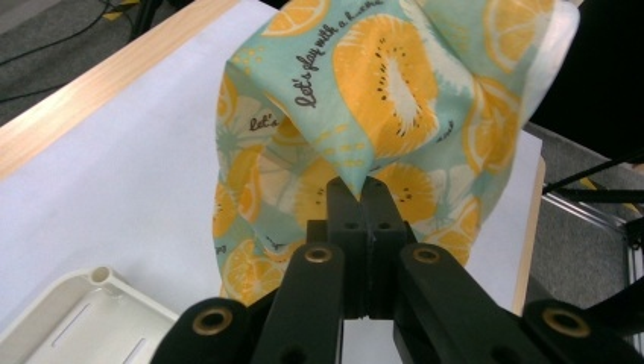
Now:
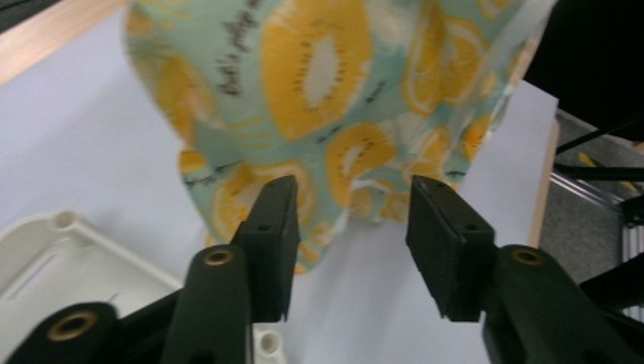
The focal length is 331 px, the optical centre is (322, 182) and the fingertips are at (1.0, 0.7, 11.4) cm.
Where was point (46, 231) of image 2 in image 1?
[83, 284]
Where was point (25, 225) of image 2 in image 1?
[66, 281]
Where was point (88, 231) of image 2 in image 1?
[119, 283]
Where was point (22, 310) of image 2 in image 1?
[61, 355]
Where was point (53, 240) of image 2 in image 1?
[88, 290]
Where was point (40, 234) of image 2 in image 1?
[77, 286]
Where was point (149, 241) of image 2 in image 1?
[169, 290]
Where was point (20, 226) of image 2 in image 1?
[63, 282]
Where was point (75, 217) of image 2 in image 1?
[109, 272]
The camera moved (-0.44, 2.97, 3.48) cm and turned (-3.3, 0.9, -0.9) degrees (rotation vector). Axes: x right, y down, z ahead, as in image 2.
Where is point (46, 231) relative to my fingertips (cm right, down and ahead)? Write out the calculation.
Match in image 1: (83, 284)
Lens distortion: small
Without the rotation = (83, 284) rotated by (3.3, -0.9, 0.9) degrees = (77, 261)
Shift in x = 77 − 46 = 31 px
Pixels from centre = 77 − 322 = -245 px
Depth = (focal length × move right − pixels from centre × move ahead) ÷ shift = (331 × (-0.44) − (-245) × 3.48) ÷ 31 = (-145.64 − (-852.6)) ÷ 31 = 706.96 ÷ 31 = 22.8 cm
Right of the camera ≈ -19.3 cm
Down from the camera ≈ 3.4 cm
Offset = (right, down, depth) − fingertips = (-19.3, 3.4, 22.8) − (1.0, 0.7, 11.4) = (-20.3, 2.7, 11.4) cm
If I closed now, would that point be between the fingertips? no
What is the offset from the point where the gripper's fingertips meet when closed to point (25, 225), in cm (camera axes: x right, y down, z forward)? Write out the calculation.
Match in image 1: (66, 281)
Lens distortion: small
Without the rotation = (66, 281) rotated by (3.3, -0.9, 0.9) degrees = (60, 258)
Shift in x = 60 − 25 = 35 px
Pixels from centre = 60 − 322 = -262 px
Depth = (focal length × move right − pixels from centre × move ahead) ÷ shift = (331 × (-0.44) − (-262) × 3.48) ÷ 35 = (-145.64 − (-911.76)) ÷ 35 = 766.12 ÷ 35 = 21.9 cm
Right of the camera ≈ -19.9 cm
Down from the camera ≈ 2.9 cm
Offset = (right, down, depth) − fingertips = (-19.9, 2.9, 21.9) − (1.0, 0.7, 11.4) = (-20.9, 2.2, 10.5) cm
If I closed now, would that point be between the fingertips? no
